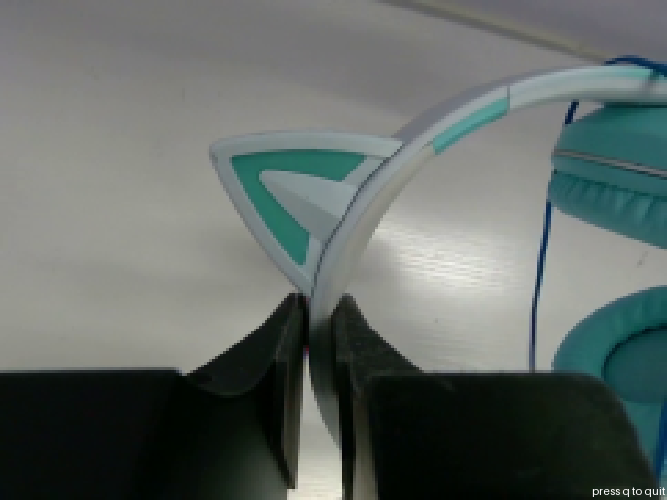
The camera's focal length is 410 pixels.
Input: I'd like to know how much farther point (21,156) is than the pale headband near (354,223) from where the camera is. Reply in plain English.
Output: by 20.0 cm
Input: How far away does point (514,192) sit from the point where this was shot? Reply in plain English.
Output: I'd estimate 37.8 cm.
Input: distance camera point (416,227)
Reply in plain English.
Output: 35.9 cm or so.
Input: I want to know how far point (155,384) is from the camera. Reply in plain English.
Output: About 3.5 cm from the camera.
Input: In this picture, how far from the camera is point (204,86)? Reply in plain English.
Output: I'd estimate 34.4 cm.
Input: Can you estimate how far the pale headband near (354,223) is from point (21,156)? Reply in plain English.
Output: The distance is about 32.9 cm.
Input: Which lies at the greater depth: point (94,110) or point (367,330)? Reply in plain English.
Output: Point (94,110) is farther.
